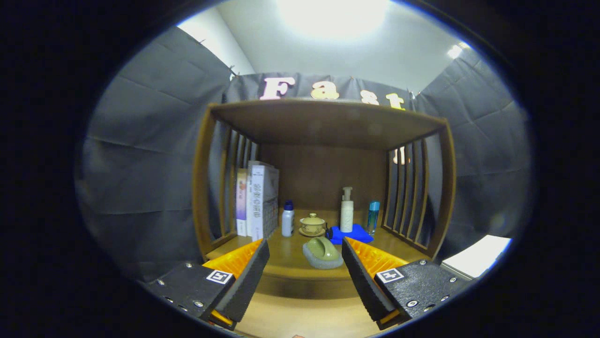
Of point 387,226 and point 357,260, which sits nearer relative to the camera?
point 357,260

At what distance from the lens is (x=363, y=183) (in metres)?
0.551

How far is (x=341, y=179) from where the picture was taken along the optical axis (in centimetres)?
55.7

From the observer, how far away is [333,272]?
0.252m

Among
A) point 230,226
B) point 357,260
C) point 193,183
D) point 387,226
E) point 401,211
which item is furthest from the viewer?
point 387,226

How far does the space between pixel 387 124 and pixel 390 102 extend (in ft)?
3.578

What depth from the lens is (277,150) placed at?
574 mm

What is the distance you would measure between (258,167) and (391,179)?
1.534 ft

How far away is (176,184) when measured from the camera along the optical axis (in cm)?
61.8

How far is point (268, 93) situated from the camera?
1026 mm

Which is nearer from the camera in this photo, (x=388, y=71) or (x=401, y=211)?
(x=401, y=211)

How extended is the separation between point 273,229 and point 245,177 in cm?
21.4

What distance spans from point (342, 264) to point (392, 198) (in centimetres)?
34.9

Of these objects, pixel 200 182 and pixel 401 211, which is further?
pixel 401 211

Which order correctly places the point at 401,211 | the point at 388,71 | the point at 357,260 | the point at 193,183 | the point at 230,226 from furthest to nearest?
the point at 388,71, the point at 401,211, the point at 230,226, the point at 193,183, the point at 357,260

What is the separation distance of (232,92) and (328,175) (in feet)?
3.664

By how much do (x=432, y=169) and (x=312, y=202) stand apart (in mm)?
952

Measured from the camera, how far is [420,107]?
37.60 inches

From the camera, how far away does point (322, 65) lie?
6.084ft

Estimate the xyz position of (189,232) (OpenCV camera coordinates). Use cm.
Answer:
(-66.9, 38.3, 64.5)

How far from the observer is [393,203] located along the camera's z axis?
48.3 cm

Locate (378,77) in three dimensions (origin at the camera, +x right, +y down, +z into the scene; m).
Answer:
(1.169, -1.760, 1.709)

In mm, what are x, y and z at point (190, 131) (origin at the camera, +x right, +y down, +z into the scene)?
(-695, -303, 706)
